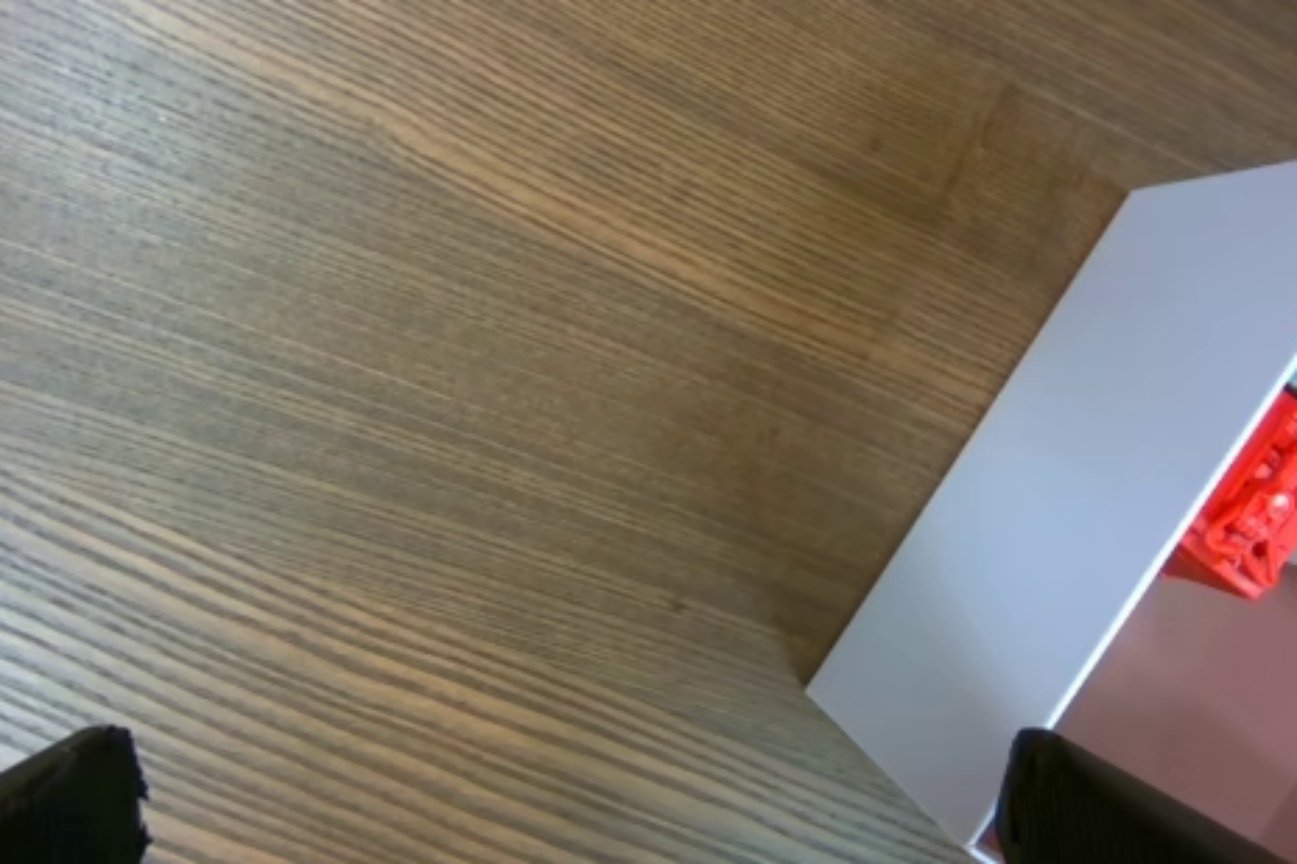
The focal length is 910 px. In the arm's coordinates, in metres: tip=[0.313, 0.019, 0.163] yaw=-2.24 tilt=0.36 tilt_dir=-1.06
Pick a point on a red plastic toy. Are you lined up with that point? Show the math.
Red plastic toy: pixel (1295, 459)
Spot straight below the gripper: (488, 491)
Offset right in the image: about 0.199 m
Offset up in the image: about 0.017 m
Image right, in the arm's axes = (cos(yaw), sin(yaw)) = (cos(-2.24), sin(-2.24)) = (-0.620, -0.784)
Image up, in the arm's axes = (-sin(yaw), cos(yaw)) = (0.784, -0.620)
Move = offset right * image right + offset up * image up = 0.199 * (-0.620, -0.784) + 0.017 * (0.784, -0.620) = (-0.110, -0.167) m
Target = tip + move = (0.313, 0.019) + (-0.110, -0.167) = (0.203, -0.148) m
Distance to move = sqrt((-0.110)^2 + (-0.167)^2) = 0.200 m
Lined up (within 0.02 m)? 0.200 >= 0.02, so no
